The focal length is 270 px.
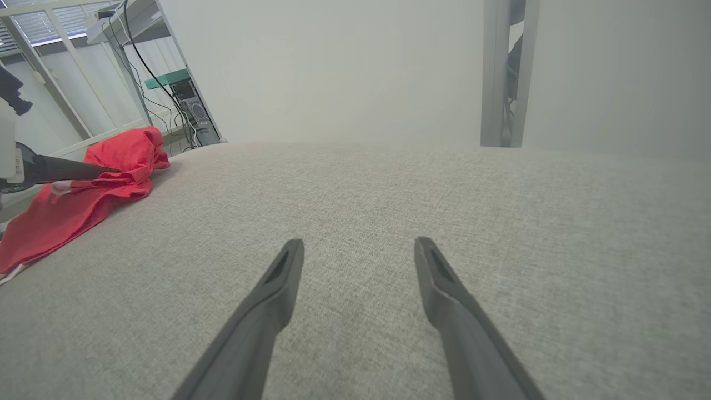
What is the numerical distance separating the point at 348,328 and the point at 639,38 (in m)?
0.509

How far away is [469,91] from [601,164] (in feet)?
1.208

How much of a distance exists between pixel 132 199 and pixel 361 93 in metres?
0.482

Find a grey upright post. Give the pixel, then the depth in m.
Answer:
(502, 71), 0.455 m

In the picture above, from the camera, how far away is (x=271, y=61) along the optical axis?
28.71 inches

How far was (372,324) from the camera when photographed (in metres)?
0.106

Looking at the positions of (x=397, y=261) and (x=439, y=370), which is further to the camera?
(x=397, y=261)

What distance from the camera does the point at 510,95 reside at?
46.8cm

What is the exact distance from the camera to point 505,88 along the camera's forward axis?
466mm

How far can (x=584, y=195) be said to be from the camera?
0.147m

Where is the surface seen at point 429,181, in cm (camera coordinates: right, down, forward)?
(5.3, -1.2, 19.5)

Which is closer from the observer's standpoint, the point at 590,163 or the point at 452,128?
the point at 590,163

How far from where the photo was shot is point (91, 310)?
155 mm

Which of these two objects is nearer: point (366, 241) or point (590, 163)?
point (366, 241)

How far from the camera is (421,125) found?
23.06 inches

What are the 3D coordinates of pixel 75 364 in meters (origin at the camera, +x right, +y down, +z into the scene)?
(-0.134, 0.079, 0.123)

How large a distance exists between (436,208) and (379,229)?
1.45 inches

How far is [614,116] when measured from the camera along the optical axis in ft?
1.303
